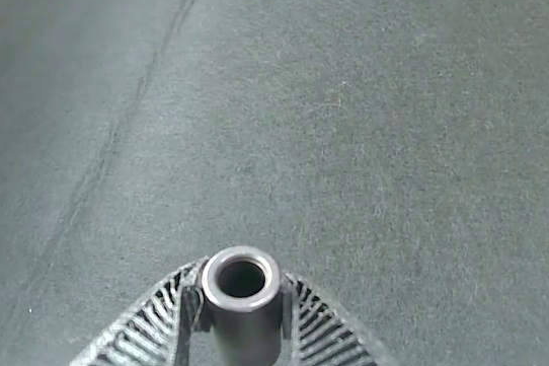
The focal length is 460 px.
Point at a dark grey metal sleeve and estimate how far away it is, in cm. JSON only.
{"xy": [241, 277], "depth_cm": 12.6}
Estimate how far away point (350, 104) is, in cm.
26.3
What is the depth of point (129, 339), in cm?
9.7
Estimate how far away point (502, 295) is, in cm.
19.2
